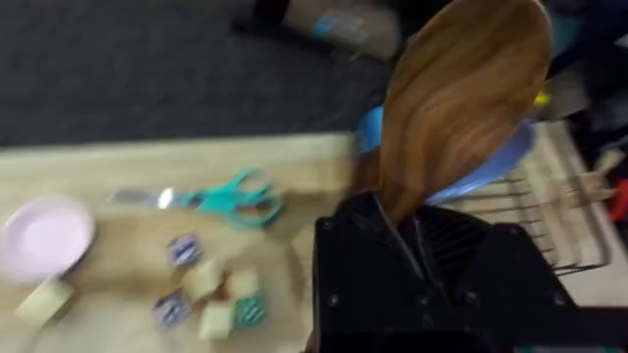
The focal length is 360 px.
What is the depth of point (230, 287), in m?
0.409
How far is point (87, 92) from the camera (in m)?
1.402
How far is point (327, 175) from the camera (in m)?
0.556
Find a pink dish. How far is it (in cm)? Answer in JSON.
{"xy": [49, 226], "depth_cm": 38.7}
